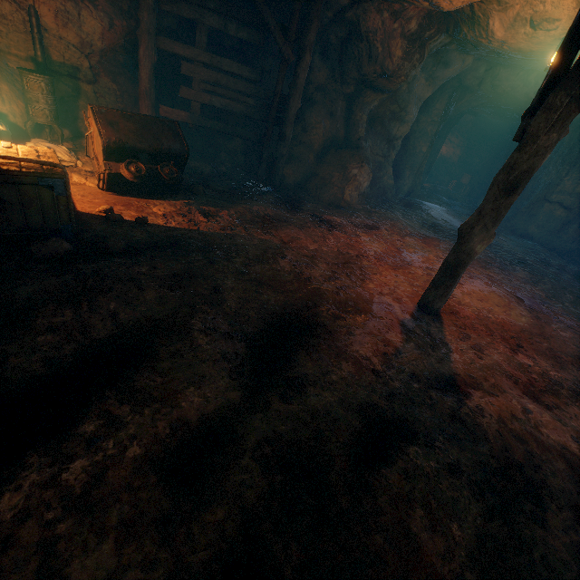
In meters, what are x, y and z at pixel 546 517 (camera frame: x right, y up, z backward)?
(2.02, -1.79, -2.28)

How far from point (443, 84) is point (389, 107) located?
330cm

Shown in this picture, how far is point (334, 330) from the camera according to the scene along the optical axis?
3.75m

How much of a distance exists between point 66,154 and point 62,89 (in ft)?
8.67

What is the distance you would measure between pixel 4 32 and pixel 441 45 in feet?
34.0

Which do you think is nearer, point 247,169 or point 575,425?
point 575,425

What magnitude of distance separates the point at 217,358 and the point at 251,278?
155 cm

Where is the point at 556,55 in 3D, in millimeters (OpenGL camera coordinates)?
(3273, 2873, -3557)

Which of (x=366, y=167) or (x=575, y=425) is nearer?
(x=575, y=425)

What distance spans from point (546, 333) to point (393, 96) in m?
8.52

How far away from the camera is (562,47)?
3496 mm

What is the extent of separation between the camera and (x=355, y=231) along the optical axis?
7.01 meters

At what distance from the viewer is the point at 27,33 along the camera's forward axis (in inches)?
231

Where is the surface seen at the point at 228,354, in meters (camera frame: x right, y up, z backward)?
(-0.60, -0.64, -2.85)

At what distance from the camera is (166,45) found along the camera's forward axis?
21.7 feet

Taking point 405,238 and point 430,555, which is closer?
point 430,555

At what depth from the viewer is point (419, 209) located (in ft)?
36.6

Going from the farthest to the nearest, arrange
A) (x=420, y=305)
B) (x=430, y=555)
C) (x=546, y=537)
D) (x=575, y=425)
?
1. (x=420, y=305)
2. (x=575, y=425)
3. (x=546, y=537)
4. (x=430, y=555)

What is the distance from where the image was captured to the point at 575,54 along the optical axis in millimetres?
3422

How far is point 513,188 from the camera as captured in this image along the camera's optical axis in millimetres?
3615

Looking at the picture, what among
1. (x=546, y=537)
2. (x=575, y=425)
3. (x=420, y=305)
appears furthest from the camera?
(x=420, y=305)

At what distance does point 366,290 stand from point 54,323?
4066mm

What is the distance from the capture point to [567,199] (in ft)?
37.3
